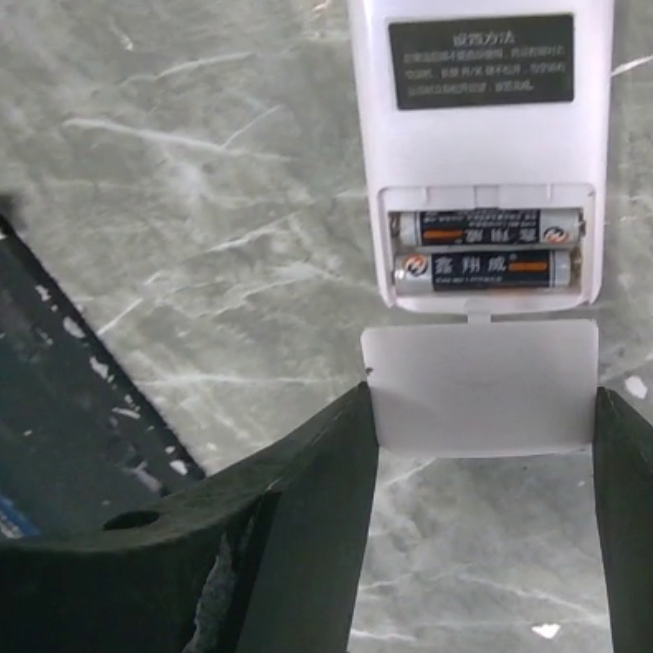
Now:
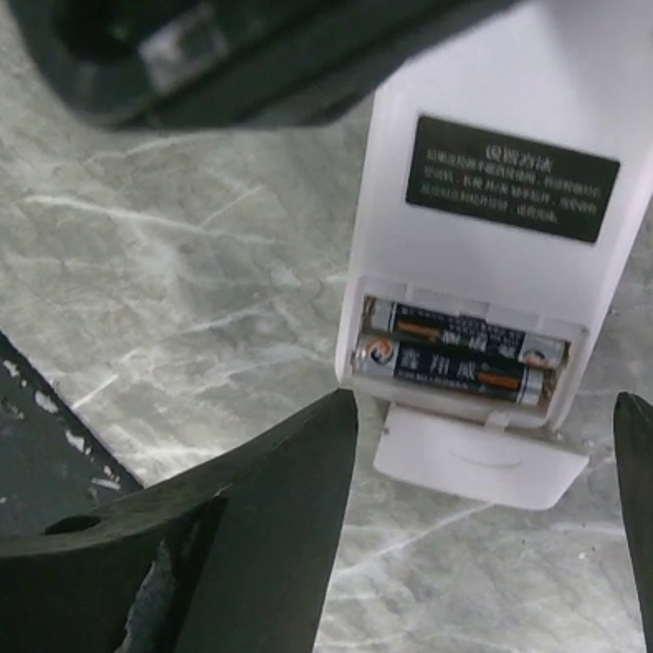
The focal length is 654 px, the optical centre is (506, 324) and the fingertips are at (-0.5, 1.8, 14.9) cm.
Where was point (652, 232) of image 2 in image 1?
[634, 143]
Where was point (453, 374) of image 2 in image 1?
[485, 270]
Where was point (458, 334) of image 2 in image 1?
[480, 230]
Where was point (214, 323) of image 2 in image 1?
[233, 242]
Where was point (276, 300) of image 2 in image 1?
[291, 217]
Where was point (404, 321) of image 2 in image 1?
[429, 230]
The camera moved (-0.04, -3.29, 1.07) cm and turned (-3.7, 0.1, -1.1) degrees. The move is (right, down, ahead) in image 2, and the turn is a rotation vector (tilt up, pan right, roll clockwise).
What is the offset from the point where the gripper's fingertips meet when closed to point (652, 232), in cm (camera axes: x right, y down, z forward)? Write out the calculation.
Same point in image 1: (634, 143)
Lens distortion: small
With the camera's turn undone = (634, 143) rotated by (3.7, -0.1, 1.1) degrees = (639, 99)
Shift in y = 99 - 232 = -133 px
Pixels from centre = 99 - 324 = -225 px
Depth = (focal length * move down - pixels from centre * move ahead) / shift = (654 * (-3.29) - (-225) * 1.07) / (-133) = (-2151.66 - (-240.75)) / (-133) = -1910.91 / (-133) = 14.4 cm
Right of the camera = (x - centre x) * depth / focal length = (652 - 506) * 14.4 / 654 = 3.2 cm
Down from the camera = (y - centre y) * depth / focal length = (232 - 324) * 14.4 / 654 = -2.0 cm
From the fingertips = (right, down, depth) - fingertips = (3.2, -2.0, 14.4) - (-0.5, 1.8, 14.9) = (3.7, -3.8, -0.5) cm
Between the fingers? no
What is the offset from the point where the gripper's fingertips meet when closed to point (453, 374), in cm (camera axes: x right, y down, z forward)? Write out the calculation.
Same point in image 1: (485, 270)
Lens distortion: small
With the camera's turn undone = (485, 270) rotated by (3.7, -0.1, 1.1) degrees = (485, 227)
Shift in y = 227 - 374 = -147 px
Pixels from centre = 227 - 324 = -97 px
Depth = (focal length * move down - pixels from centre * move ahead) / shift = (654 * (-3.29) - (-97) * 1.07) / (-147) = (-2151.66 - (-103.79)) / (-147) = -2047.87 / (-147) = 13.9 cm
Right of the camera = (x - centre x) * depth / focal length = (453 - 506) * 13.9 / 654 = -1.1 cm
Down from the camera = (y - centre y) * depth / focal length = (374 - 324) * 13.9 / 654 = 1.1 cm
From the fingertips = (right, down, depth) - fingertips = (-1.1, 1.1, 13.9) - (-0.5, 1.8, 14.9) = (-0.6, -0.7, -1.0) cm
Between the fingers? maybe
